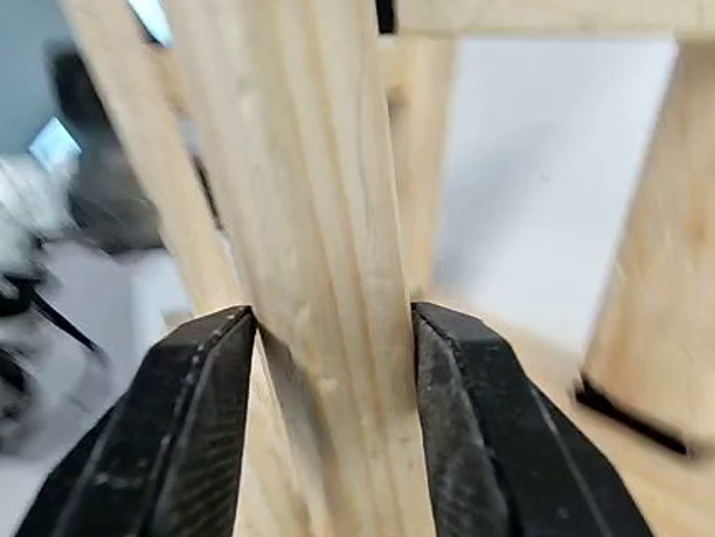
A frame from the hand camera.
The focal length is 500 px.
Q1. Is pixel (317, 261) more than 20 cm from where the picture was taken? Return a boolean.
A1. false

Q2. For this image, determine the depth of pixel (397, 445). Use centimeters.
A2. about 10.3 cm

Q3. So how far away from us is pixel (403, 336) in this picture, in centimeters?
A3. about 9.4 cm

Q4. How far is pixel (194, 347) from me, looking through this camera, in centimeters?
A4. about 7.3 cm

